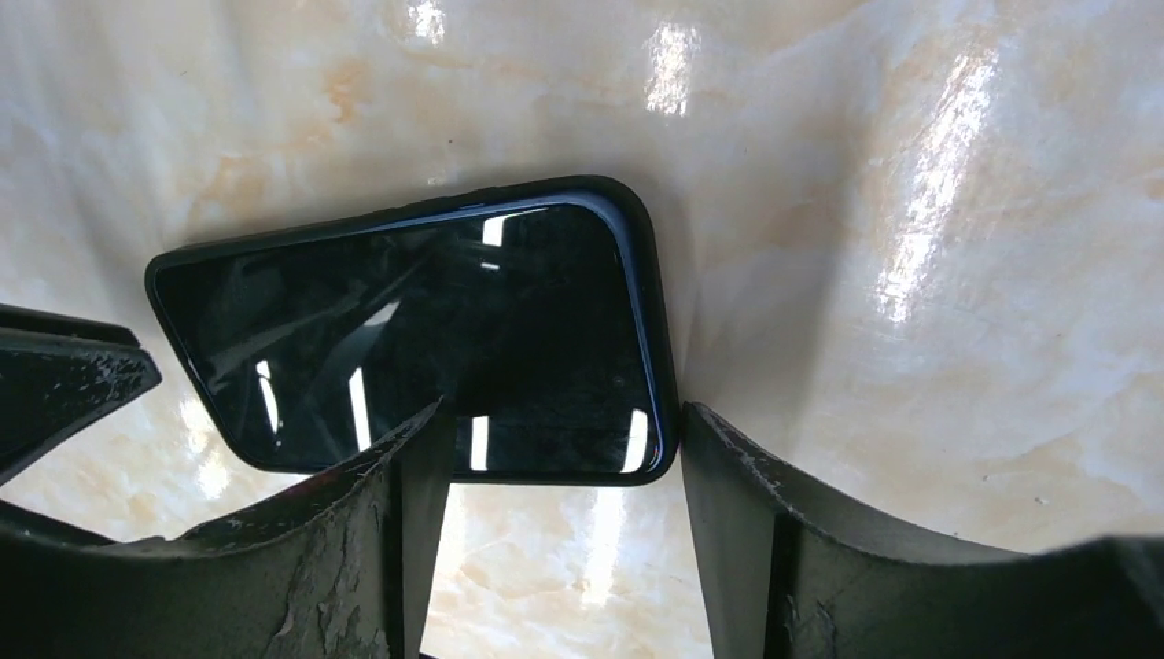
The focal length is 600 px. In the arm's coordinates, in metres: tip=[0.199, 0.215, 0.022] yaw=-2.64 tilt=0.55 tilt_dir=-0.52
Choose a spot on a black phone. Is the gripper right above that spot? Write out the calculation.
Black phone: pixel (474, 301)
Where the gripper would land: (568, 411)
Error right in the picture ≈ -0.024 m
Error up in the picture ≈ 0.027 m
Picture right, in the arm's axes = (cos(yaw), sin(yaw)) = (cos(-2.64), sin(-2.64)) = (-0.877, -0.481)
Picture up, in the arm's axes = (-sin(yaw), cos(yaw)) = (0.481, -0.877)
Move = error right · picture right + error up · picture up = -0.024 · (-0.877, -0.481) + 0.027 · (0.481, -0.877) = (0.034, -0.012) m
Target = tip + move = (0.199, 0.215) + (0.034, -0.012) = (0.233, 0.203) m
Length of the move = √(0.034² + (-0.012)²) = 0.036 m
Lined up (within 0.02 m)? 0.036 ≥ 0.02, so no
